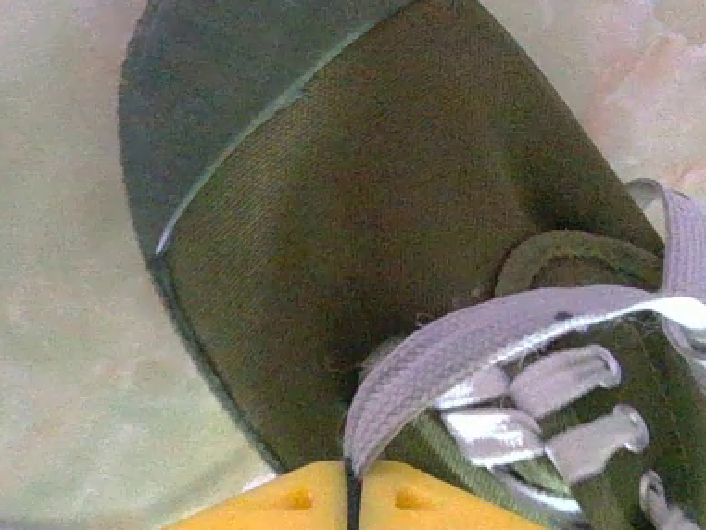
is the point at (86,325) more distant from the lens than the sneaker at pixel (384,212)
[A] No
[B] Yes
B

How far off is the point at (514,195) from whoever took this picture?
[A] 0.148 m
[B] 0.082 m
A

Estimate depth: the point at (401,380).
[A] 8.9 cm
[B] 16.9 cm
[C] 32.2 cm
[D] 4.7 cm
A

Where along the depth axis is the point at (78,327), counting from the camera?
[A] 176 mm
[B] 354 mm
A

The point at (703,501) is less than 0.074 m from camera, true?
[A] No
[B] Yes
A

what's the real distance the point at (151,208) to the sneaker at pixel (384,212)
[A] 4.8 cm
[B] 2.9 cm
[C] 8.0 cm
A

